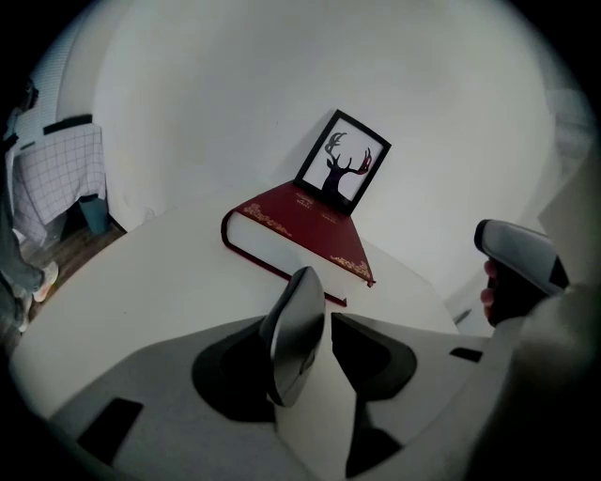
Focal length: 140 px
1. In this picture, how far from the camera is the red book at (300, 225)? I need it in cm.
16.3 cm or so.
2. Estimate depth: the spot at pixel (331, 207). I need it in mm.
Looks like 302 mm.
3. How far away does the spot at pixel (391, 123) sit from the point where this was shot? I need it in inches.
The spot at pixel (391, 123) sits about 9.5 in away.
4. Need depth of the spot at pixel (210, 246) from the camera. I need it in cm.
Looks like 14.7 cm.
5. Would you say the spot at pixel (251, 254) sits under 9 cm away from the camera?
no
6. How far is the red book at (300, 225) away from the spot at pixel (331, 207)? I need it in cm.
Straight line: 16.5 cm.
